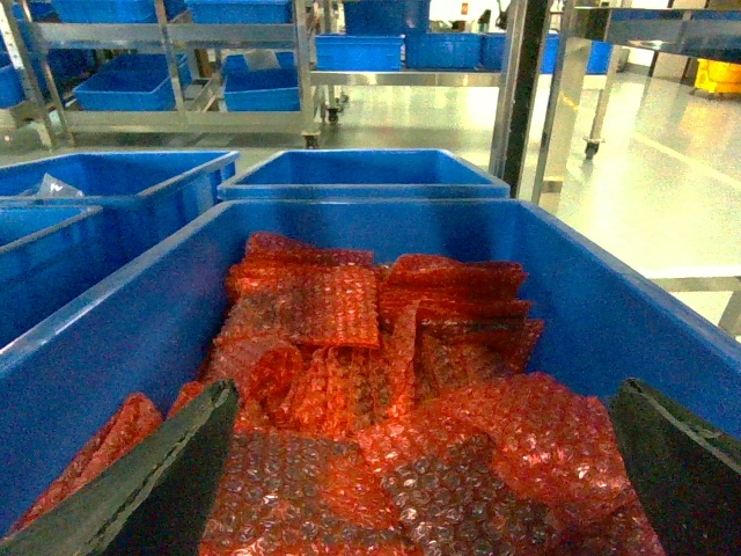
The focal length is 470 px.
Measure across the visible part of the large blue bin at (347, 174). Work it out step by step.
Physical size ~ 34.7 cm
Edge pixels: (240, 175), (486, 173)
Size in the image = sqrt((486 - 240)**2 + (175 - 173)**2) = 246 px
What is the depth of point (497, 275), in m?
0.455
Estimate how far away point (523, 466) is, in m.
0.239
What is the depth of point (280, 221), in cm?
52.5
